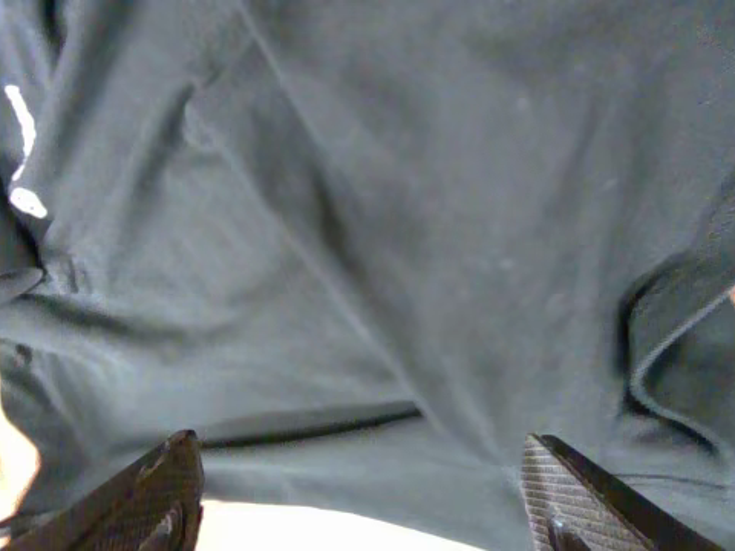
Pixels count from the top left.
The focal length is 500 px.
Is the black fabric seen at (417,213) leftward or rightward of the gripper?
Right
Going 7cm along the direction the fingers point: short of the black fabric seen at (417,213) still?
Yes
